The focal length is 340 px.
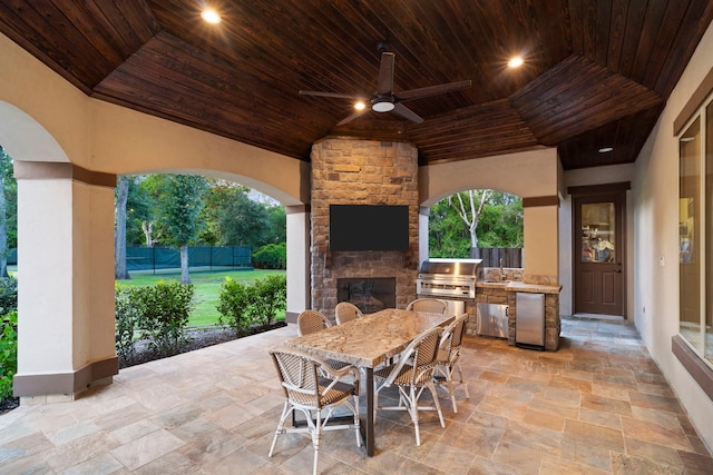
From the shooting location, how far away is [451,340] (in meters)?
3.05

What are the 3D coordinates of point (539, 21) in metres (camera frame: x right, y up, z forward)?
(1.63, 1.92, 3.00)

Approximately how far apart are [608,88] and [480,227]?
9.10 metres

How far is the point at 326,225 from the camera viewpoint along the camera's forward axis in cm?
566

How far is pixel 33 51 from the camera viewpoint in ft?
8.98

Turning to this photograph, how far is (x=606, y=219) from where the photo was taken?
22.8 feet

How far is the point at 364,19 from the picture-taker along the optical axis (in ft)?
9.87

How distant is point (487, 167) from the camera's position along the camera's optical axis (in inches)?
226

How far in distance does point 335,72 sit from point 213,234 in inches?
505

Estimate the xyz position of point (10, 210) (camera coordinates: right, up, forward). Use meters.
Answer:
(-9.48, 0.73, 9.25)

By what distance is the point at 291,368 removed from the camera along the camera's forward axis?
2.31 meters

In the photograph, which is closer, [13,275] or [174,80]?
[174,80]

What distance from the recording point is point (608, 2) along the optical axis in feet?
8.26

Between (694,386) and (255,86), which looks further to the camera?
(255,86)

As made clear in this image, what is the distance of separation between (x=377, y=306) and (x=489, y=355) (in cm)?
203

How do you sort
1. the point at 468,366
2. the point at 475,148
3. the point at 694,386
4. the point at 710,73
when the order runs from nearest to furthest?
the point at 710,73 < the point at 694,386 < the point at 468,366 < the point at 475,148

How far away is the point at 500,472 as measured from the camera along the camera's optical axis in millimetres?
2248

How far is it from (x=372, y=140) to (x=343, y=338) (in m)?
3.85

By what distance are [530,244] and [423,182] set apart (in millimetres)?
2121

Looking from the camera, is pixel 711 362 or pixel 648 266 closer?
pixel 711 362

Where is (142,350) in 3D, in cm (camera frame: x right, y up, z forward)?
(-318, -169, 501)

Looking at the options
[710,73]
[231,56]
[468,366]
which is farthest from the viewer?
[468,366]

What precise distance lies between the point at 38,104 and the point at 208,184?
9.82 metres
